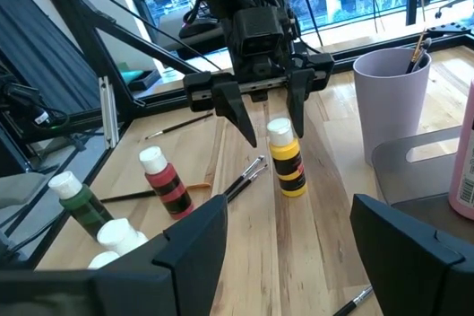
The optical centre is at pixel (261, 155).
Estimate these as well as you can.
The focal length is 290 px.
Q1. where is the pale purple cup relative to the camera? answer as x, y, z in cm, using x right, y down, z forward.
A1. (12.2, -6.2, 28.3)

